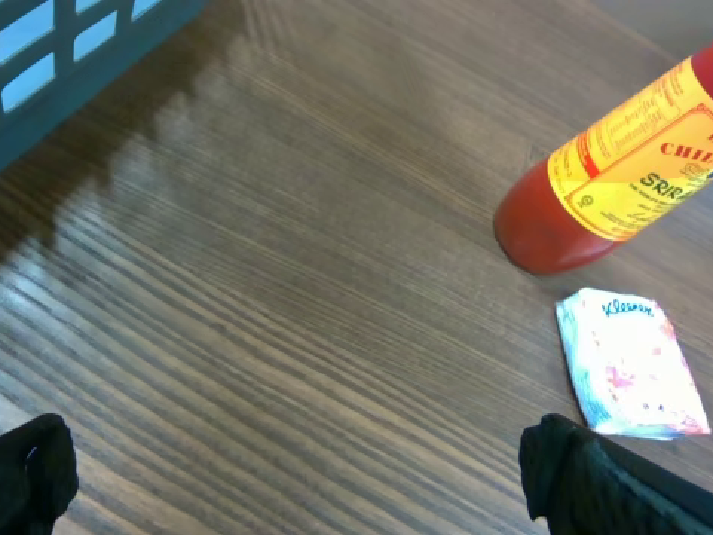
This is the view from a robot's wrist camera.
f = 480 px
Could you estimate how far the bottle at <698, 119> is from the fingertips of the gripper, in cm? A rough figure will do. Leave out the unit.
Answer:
21
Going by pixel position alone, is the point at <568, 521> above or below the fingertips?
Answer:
below
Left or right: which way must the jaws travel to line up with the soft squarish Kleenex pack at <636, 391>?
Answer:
right
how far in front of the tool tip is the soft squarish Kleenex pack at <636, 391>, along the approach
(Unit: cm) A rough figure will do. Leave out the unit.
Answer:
11
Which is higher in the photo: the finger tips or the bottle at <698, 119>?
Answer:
the bottle at <698, 119>
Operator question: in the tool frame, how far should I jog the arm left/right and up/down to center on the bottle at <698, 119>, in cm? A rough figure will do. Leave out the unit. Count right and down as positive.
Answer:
16, -4
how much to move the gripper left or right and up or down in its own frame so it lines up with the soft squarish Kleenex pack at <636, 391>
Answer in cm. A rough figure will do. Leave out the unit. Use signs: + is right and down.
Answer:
16, 8
